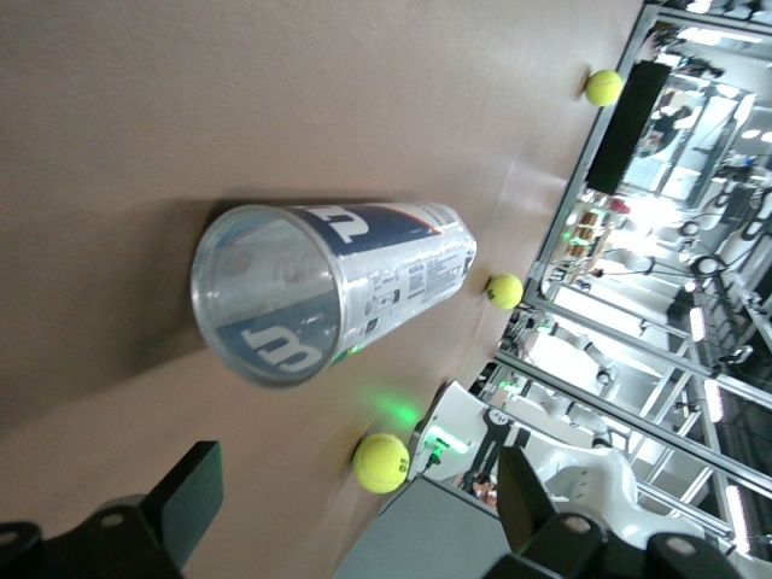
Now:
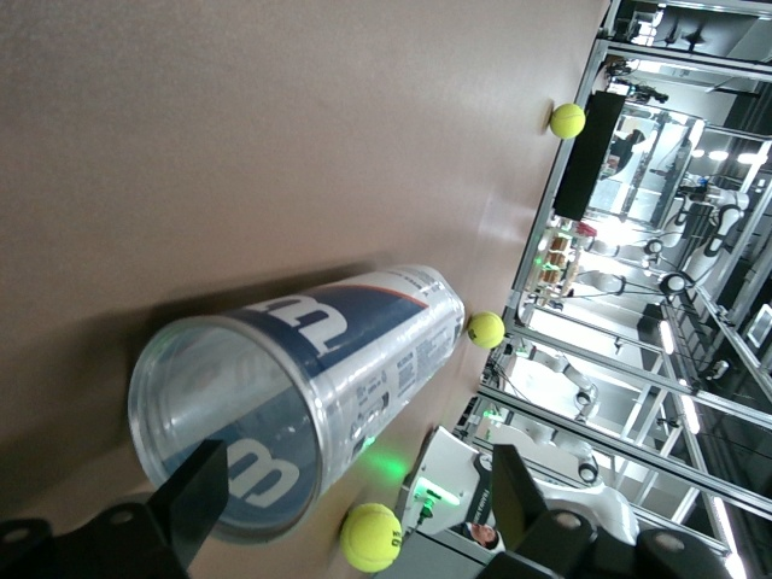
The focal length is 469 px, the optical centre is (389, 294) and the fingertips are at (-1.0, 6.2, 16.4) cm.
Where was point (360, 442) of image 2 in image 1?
[373, 321]
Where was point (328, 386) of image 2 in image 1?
[350, 266]
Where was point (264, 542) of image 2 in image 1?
[284, 387]
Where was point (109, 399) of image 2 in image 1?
[176, 270]
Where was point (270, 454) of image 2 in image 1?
[298, 340]
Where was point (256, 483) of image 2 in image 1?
[287, 357]
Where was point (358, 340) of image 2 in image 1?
[377, 242]
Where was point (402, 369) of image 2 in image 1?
[412, 276]
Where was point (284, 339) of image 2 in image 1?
[318, 227]
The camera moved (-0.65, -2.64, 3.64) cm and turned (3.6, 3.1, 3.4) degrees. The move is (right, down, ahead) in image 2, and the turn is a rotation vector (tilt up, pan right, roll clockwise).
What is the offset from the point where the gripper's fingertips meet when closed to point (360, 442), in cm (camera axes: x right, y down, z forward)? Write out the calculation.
Same point in image 1: (373, 321)
Lens distortion: small
With the camera's turn undone = (373, 321) rotated by (-3.6, -3.1, -3.4) degrees = (350, 353)
Parallax in y = 353 - 442 = -89 px
Pixels from centre = 353 - 294 = 59 px
Depth = (focal length · move down - pixels from centre · move ahead) / parallax = (469 · (-2.64) - 59 · 3.64) / (-89) = (-1238.16 - 214.76) / (-89) = -1452.92 / (-89) = 16.3 cm
Right of the camera = (x - centre x) · depth / focal length = (360 - 389) · 16.3 / 469 = -1.0 cm
Down from the camera = (y - centre y) · depth / focal length = (442 - 294) · 16.3 / 469 = 5.1 cm
Offset = (right, down, depth) - fingertips = (-1.0, 5.1, 16.3) - (-1.0, 6.2, 16.4) = (0.0, -1.1, -0.1) cm
Between the fingers? maybe
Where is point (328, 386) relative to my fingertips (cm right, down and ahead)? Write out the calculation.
Same point in image 1: (350, 266)
Lens distortion: small
With the camera's turn undone = (350, 266) rotated by (-3.6, -3.1, -3.4) degrees = (324, 299)
Parallax in y = 299 - 386 = -87 px
Pixels from centre = 299 - 294 = 5 px
Depth = (focal length · move down - pixels from centre · move ahead) / parallax = (469 · (-2.64) - 5 · 3.64) / (-87) = (-1238.16 - 18.2) / (-87) = -1256.36 / (-87) = 14.4 cm
Right of the camera = (x - centre x) · depth / focal length = (328 - 389) · 14.4 / 469 = -1.9 cm
Down from the camera = (y - centre y) · depth / focal length = (386 - 294) · 14.4 / 469 = 2.8 cm
Offset = (right, down, depth) - fingertips = (-1.9, 2.8, 14.4) - (-1.0, 6.2, 16.4) = (-0.9, -3.4, -2.0) cm
Between the fingers? no
